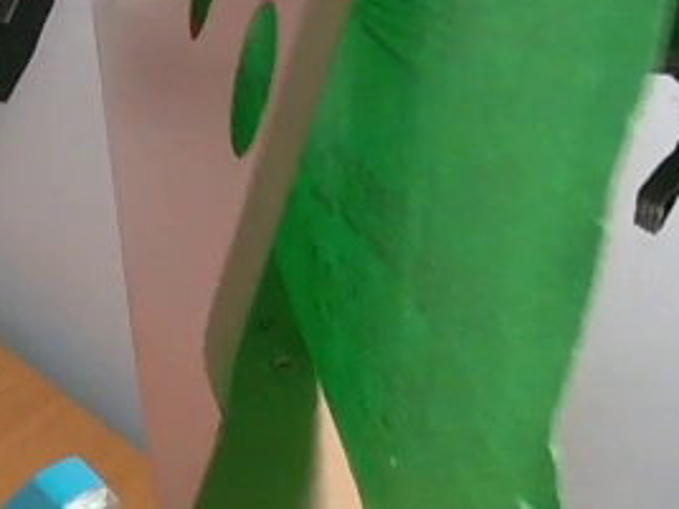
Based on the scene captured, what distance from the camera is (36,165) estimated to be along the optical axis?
91.4 centimetres

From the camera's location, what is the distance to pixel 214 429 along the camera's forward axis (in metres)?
0.11

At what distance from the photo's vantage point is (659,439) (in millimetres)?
807

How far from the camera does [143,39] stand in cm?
18.3

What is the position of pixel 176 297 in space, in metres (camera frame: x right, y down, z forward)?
(-0.021, 0.006, 0.125)

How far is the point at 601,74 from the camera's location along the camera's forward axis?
0.08 metres

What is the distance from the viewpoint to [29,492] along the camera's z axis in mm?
499

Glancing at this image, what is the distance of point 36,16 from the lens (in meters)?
0.28

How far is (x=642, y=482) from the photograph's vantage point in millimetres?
819

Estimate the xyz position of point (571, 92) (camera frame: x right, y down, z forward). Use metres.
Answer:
(0.017, -0.012, 0.077)

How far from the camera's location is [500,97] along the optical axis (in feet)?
0.27
